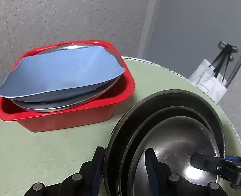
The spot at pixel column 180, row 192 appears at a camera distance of 6.0 cm.
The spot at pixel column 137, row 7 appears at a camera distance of 99.0 cm.
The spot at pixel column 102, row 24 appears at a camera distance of 95.1 cm.
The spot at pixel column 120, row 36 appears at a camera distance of 113.6 cm.
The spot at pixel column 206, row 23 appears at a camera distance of 62.3 cm.
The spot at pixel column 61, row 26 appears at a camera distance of 76.2 cm.
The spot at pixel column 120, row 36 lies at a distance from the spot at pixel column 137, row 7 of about 31.4 cm.
